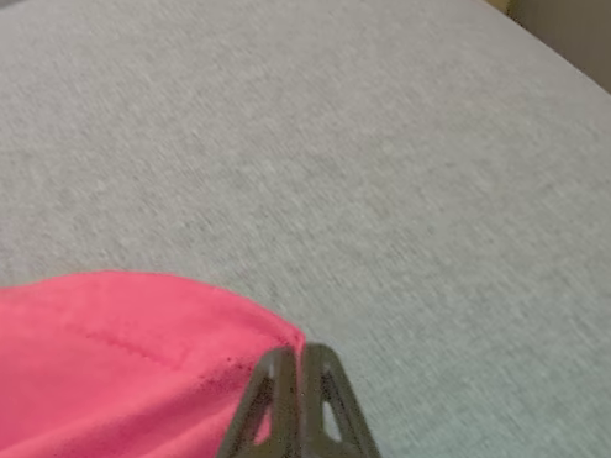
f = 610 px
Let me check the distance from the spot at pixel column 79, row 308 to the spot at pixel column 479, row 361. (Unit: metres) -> ~0.104 metres.
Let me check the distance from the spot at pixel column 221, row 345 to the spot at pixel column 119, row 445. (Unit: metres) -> ~0.031 metres.
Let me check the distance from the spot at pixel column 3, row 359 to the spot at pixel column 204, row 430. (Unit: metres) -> ~0.052 metres.
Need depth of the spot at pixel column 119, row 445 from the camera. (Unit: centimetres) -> ~12.3 centimetres.
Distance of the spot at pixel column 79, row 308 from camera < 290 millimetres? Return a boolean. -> True
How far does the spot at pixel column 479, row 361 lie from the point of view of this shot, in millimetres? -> ~159 millimetres.
